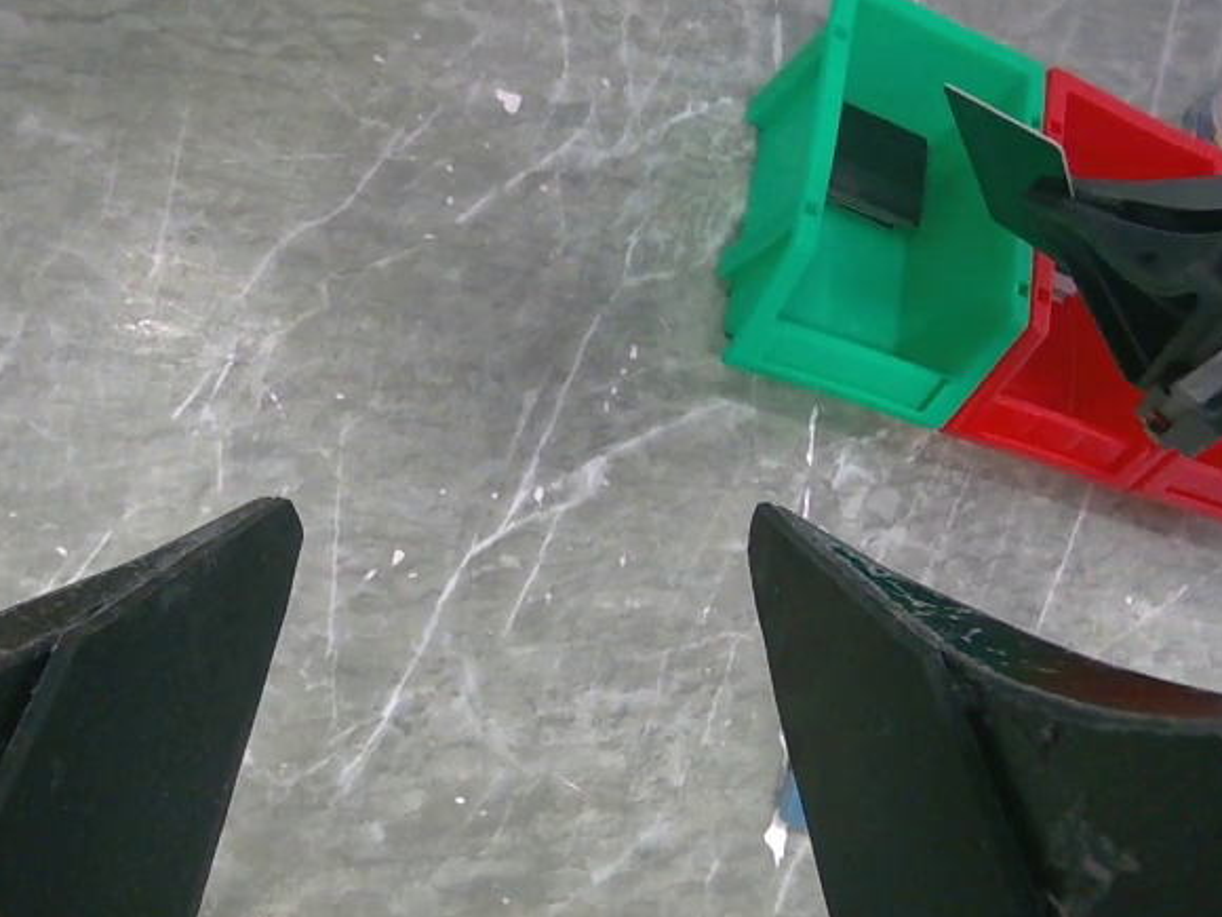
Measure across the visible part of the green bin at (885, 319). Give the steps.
Physical size ≈ 18.3 cm
Edge pixels: (832, 392), (949, 20)
Apparent size = sqrt((949 - 832)^2 + (392 - 20)^2) = 390 px
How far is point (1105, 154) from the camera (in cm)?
43.3
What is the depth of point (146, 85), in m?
0.349
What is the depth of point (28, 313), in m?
0.320
